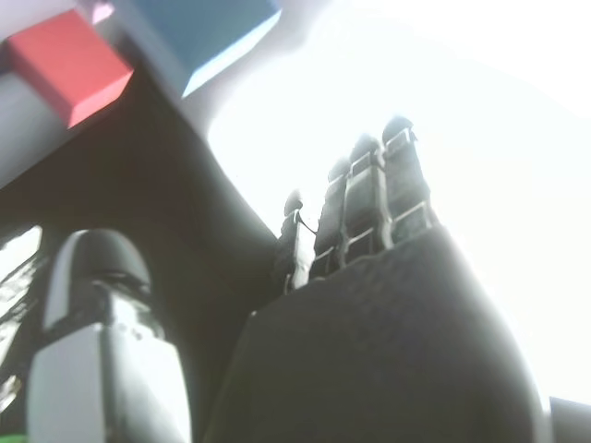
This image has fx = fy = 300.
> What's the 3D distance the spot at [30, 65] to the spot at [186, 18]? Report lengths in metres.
Approx. 0.213 m
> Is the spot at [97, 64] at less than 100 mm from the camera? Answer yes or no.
No
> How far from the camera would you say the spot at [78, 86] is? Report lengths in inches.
Approx. 10.4 in
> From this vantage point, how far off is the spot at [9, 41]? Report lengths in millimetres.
Approx. 231 mm
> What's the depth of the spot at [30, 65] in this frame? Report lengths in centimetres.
Approx. 24.5 cm
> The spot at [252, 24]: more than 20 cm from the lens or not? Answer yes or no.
No
